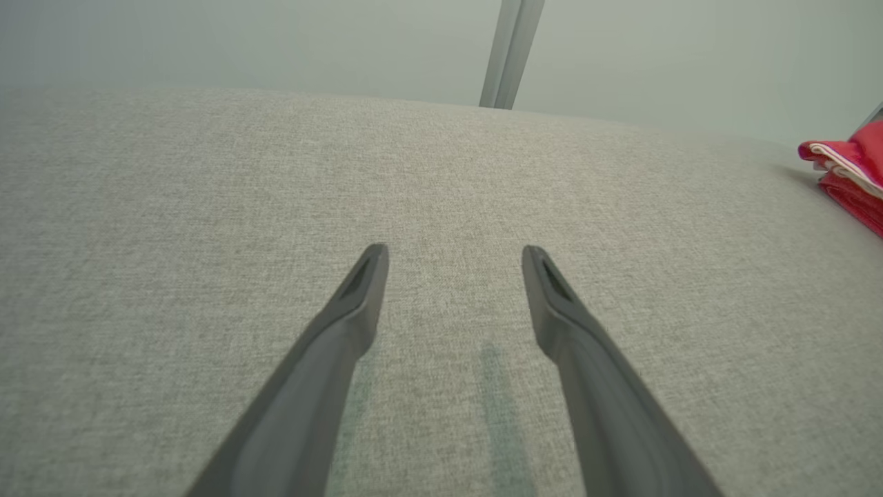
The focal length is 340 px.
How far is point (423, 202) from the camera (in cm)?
18.9
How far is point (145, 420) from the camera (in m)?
0.097
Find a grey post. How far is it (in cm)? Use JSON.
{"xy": [510, 55], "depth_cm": 59.6}
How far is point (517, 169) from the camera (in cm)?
23.3
